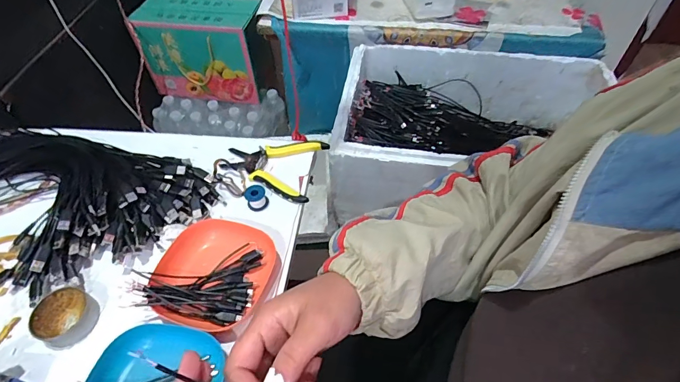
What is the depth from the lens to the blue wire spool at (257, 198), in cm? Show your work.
Edge pixels: (251, 185), (262, 210)
Real size across the view ≈ 3.9 cm
Size in the image = √((262 - 251)² + (210 - 185)²) = 27 px
Focal length ≈ 390 px
Depth = focal length · real size / size in the image = 390 · 3.9 / 27 = 56.3 cm
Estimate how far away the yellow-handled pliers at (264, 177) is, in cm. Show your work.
Edge pixels: (229, 148), (329, 148)
Real size across the view ≈ 15.6 cm
Size in the image = 329 - 229 = 100 px
Depth = focal length · real size / size in the image = 390 · 15.6 / 100 = 60.8 cm
